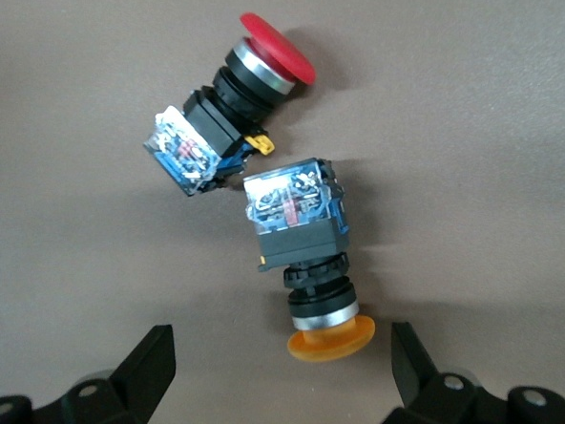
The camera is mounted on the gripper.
Please identify which of the red-capped button located at (277, 51) and the orange-yellow cap located at (331, 343) is closest to the gripper fingertips. Answer in a sentence. That's the orange-yellow cap.
